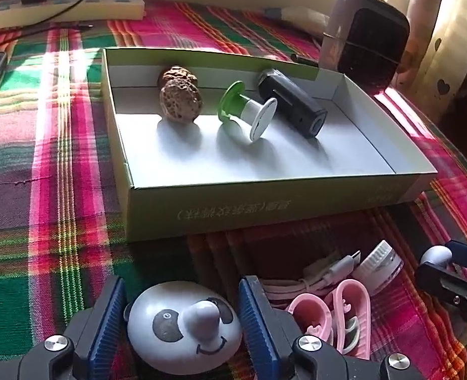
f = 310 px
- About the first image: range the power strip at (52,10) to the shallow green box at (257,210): 372 millimetres
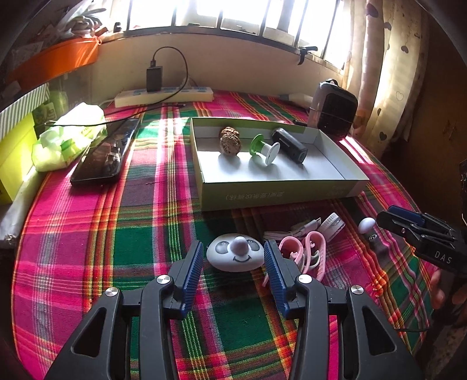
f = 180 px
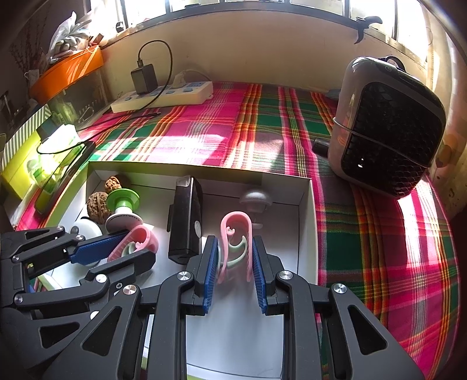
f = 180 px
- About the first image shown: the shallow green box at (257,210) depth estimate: 152 millimetres
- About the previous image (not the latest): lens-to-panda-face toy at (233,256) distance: 122 millimetres
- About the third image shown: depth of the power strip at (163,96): 300 millimetres
